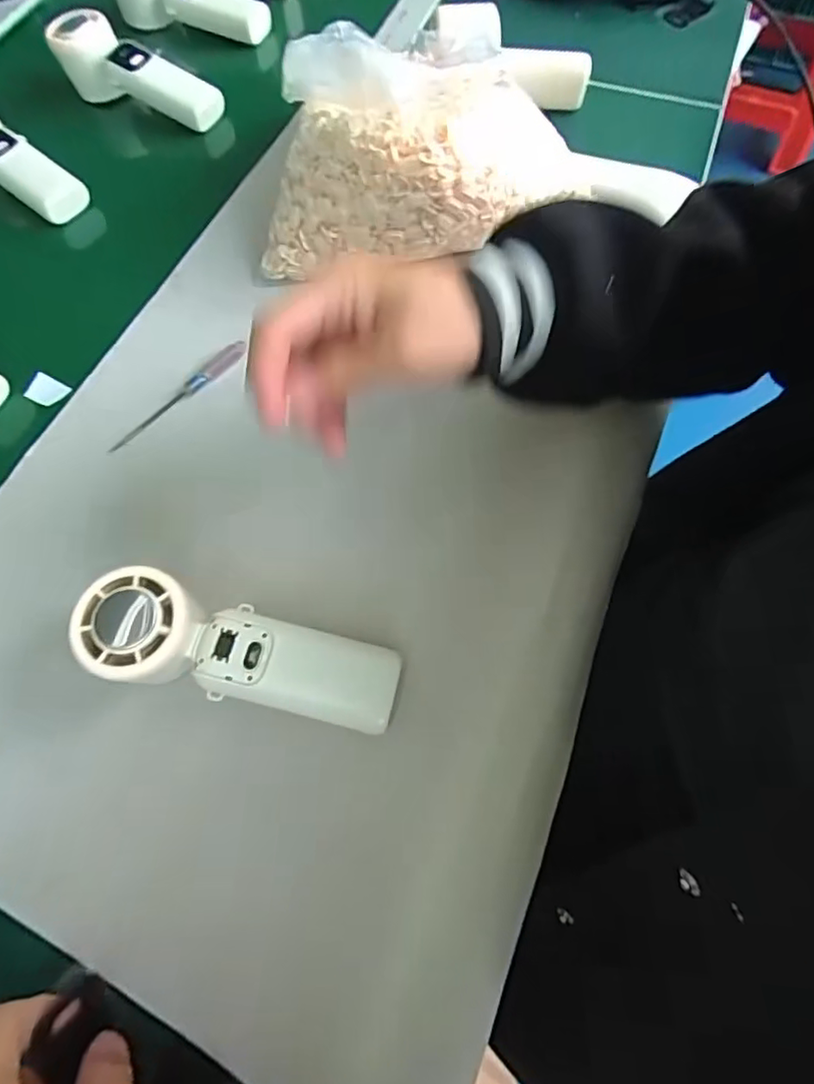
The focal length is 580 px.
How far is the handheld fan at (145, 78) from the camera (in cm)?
54.2
